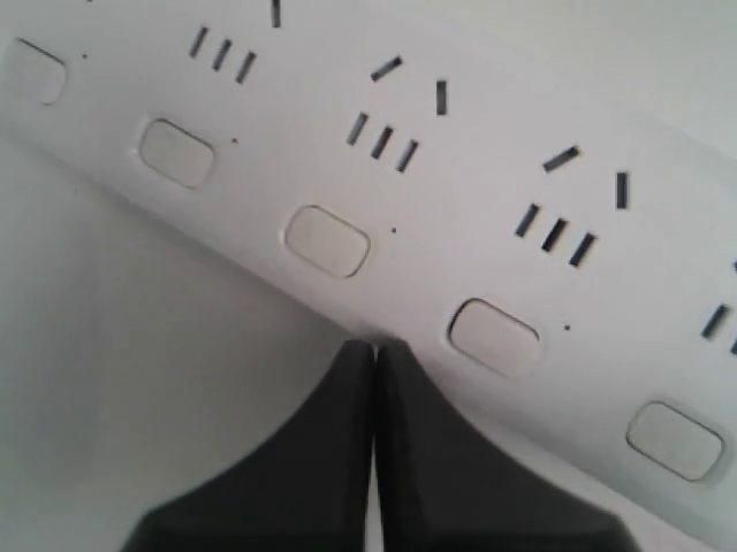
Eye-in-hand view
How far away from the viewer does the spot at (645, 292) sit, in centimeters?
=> Somewhere near 11.7 cm.
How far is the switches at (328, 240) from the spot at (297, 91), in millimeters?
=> Approximately 34 mm.
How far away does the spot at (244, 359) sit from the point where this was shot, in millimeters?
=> Estimated at 138 mm.
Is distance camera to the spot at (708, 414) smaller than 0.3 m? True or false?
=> true
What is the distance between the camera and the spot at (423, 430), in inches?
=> 3.2 in, roughly.
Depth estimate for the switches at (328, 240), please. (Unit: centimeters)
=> 12.7 cm, roughly.
